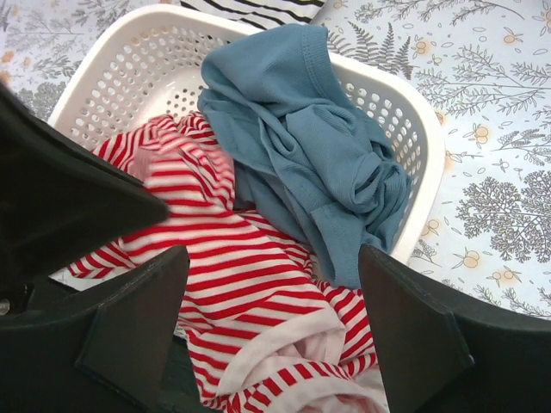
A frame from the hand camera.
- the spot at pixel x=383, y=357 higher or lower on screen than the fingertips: lower
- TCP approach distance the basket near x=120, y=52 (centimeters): 27.4
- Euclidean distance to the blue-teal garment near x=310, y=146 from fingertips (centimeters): 13.2
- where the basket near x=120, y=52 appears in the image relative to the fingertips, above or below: above
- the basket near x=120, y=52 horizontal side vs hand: left
